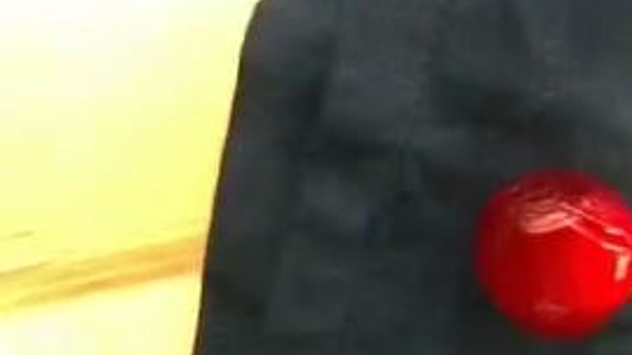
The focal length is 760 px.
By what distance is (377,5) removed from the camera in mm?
98

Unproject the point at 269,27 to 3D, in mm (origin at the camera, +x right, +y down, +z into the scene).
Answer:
(-5, -19, 104)

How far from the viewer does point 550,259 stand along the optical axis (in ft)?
0.31

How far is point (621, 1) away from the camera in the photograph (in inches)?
3.85

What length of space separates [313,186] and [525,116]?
1.17 inches

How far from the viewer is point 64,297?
0.12m

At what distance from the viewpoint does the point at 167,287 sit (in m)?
0.12

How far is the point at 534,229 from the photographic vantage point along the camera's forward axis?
0.10 meters

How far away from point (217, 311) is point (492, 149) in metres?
0.04

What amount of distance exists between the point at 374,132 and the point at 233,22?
25 millimetres

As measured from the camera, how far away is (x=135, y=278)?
11.5 cm

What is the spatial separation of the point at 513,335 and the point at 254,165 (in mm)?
44

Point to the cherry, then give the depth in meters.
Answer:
(557, 255), 0.095 meters

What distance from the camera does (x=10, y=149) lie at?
11.4 cm

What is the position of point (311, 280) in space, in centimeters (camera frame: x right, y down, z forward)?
(0.0, 1.4, 10.6)
